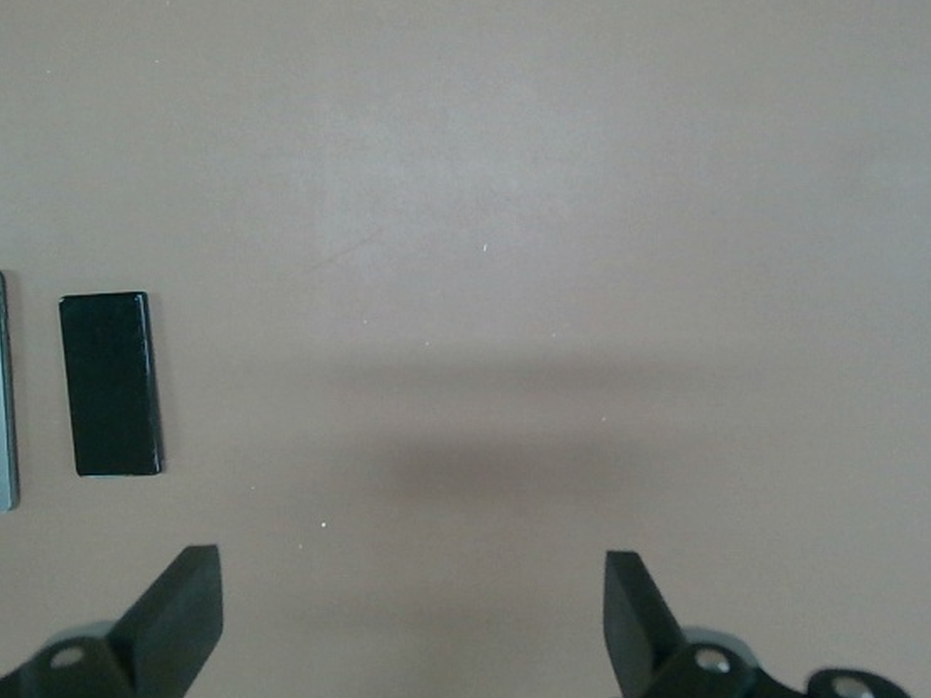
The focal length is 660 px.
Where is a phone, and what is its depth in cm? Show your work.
Position in the image: (105, 326)
Endpoints: (102, 294), (120, 475)
Size in the image = √((120 − 102)² + (475 − 294)²) = 182 px
Physical size ≈ 15.6 cm
Distance = focal length × physical size ÷ size in the image = 660 × 15.6 ÷ 182 = 56.6 cm
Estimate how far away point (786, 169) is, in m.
0.534
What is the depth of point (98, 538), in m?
0.571
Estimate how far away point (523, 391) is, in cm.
55.4
